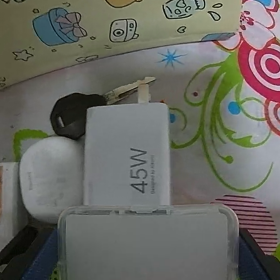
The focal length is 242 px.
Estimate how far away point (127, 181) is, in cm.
12.2
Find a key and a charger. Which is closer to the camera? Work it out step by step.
Key: pixel (68, 117), depth ≈ 15.4 cm
Charger: pixel (127, 157), depth ≈ 12.4 cm
Depths: 12.4 < 15.4
Closer: charger
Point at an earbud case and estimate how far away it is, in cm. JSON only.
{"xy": [51, 180], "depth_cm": 13.4}
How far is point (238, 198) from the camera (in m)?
0.140
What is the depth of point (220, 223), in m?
0.101
